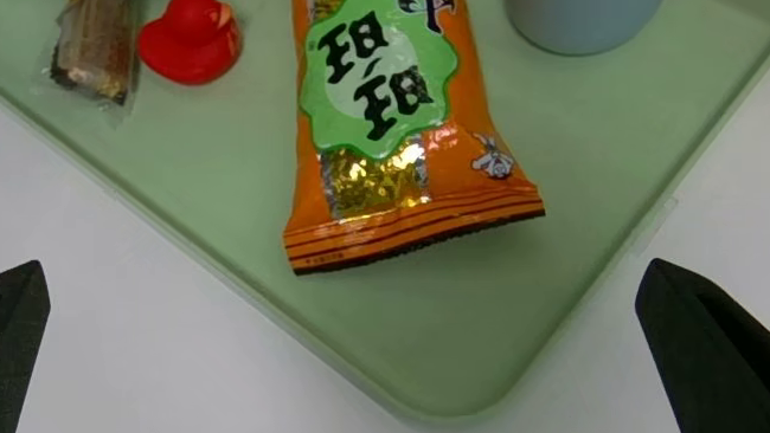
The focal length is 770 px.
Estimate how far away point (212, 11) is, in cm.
36.3
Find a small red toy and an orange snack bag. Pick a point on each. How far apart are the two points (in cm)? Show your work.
Small red toy: pixel (191, 39), depth ≈ 37.1 cm
Orange snack bag: pixel (406, 181), depth ≈ 31.8 cm
Gap across the image ≈ 12.3 cm
Depth gap = 37.1 - 31.8 = 5.3 cm
Distance = √(gap across the image² + depth gap²) = √(12.3² + 5.3²) = 13.4 cm
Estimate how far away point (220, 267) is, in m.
0.35
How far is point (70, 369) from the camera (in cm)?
37.6
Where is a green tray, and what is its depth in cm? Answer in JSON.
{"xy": [434, 323], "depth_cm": 33.0}
